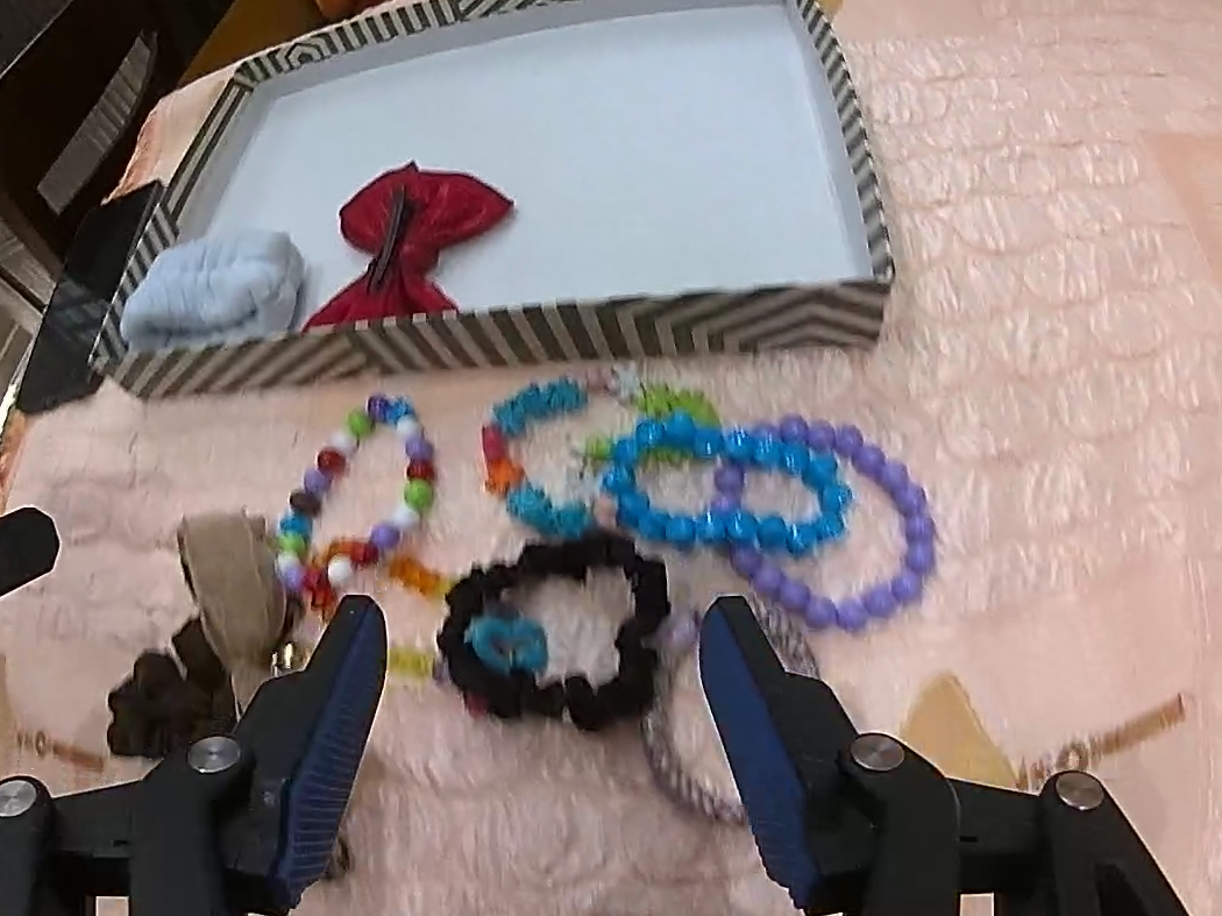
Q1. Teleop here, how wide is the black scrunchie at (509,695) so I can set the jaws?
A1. Best guess: 5.8 cm.

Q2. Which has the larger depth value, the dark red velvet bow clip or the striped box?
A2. The dark red velvet bow clip is more distant.

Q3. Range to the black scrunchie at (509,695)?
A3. I'd say 18.5 cm.

